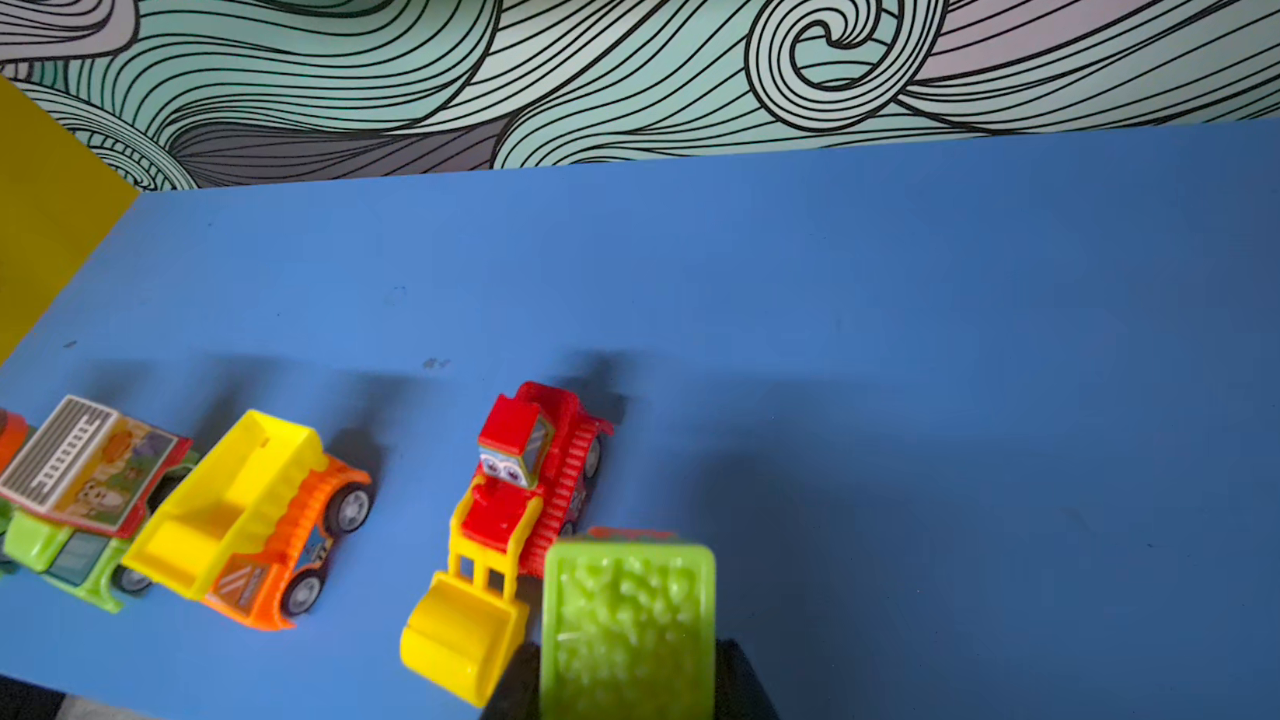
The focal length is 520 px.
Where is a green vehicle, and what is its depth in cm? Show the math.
Pixel: (627, 598)
Opposite edges: (540, 690), (715, 690)
Size in the image = 715 - 540 = 175 px
True size ≈ 2.5 cm
Depth = focal length × true size / size in the image = 520 × 2.5 / 175 = 7.4 cm
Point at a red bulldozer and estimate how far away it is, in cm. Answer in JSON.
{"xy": [514, 491], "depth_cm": 13.1}
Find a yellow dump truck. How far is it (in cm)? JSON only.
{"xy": [248, 515], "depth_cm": 13.1}
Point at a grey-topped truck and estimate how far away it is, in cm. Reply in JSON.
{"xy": [86, 476], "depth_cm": 14.8}
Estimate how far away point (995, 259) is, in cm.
16.0
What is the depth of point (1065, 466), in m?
0.13
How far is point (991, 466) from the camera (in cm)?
13.1
